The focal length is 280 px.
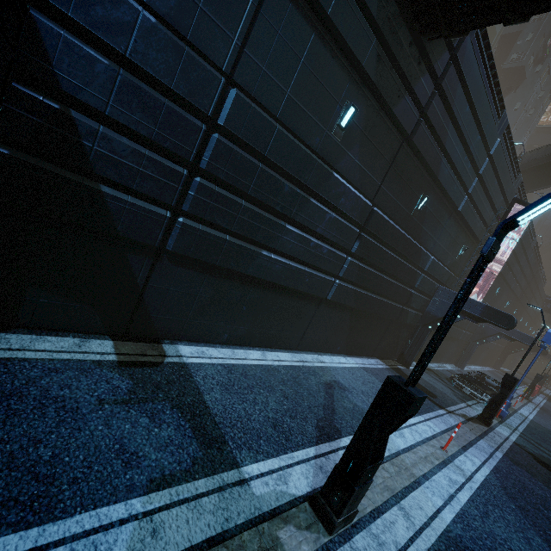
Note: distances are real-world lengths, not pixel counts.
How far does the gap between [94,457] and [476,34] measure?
51.2ft

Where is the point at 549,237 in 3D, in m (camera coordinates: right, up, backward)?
(66.25, 9.26, -66.56)

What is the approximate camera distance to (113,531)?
3.02 meters

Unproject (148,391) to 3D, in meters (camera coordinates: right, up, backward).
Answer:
(-2.38, -2.17, -5.17)

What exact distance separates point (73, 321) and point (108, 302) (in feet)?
2.33

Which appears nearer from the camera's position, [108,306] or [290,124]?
[108,306]

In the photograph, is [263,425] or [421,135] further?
[421,135]

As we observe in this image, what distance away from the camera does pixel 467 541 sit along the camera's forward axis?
5.26 m

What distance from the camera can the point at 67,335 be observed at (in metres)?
5.61

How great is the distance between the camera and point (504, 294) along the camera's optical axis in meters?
25.5

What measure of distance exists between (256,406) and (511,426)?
50.8 feet

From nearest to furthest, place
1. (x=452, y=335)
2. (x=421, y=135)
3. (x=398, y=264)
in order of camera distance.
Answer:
(x=421, y=135) → (x=398, y=264) → (x=452, y=335)

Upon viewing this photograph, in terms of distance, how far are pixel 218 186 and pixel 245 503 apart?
5.85 m

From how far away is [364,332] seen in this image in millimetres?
12922

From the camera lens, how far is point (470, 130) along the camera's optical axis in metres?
10.9

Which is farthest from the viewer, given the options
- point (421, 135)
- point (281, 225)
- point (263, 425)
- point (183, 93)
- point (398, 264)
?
point (398, 264)

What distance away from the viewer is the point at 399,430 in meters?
8.16

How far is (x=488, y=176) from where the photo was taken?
1341 cm

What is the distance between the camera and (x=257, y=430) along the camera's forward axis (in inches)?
217

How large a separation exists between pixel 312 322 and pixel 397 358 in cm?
849

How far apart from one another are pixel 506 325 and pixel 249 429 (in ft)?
44.2

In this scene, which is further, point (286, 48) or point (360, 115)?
point (360, 115)

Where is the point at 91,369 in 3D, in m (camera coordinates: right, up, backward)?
(-3.36, -1.73, -5.04)
